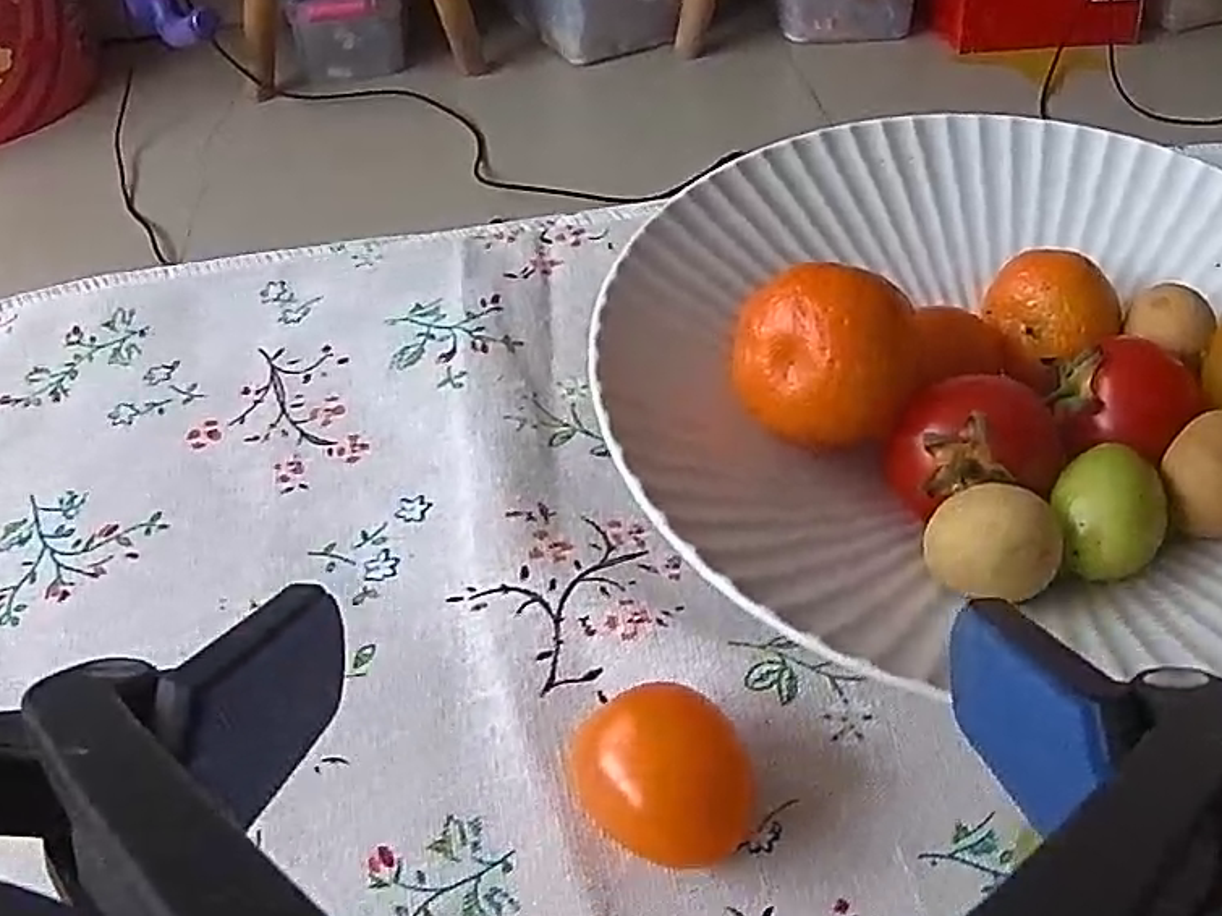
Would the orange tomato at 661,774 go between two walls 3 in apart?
yes
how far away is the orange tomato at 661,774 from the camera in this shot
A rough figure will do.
8 in
